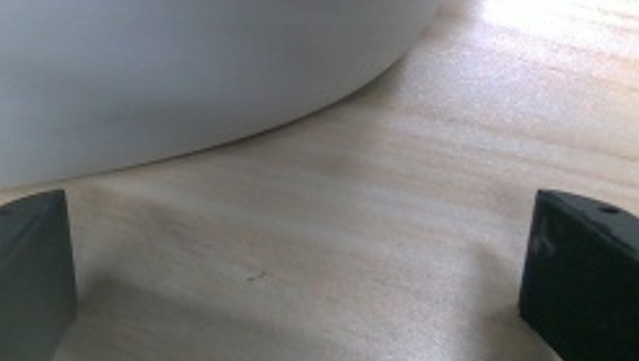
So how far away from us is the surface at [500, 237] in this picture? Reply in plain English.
Depth: 124 millimetres.
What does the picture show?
Two dark gripper fingers are above a light wood-grain surface, with part of a large, smooth white or grey object with a curved edge at the upper left.
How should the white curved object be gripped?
Gently, by its edge if it fits
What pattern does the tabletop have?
Light wood grain
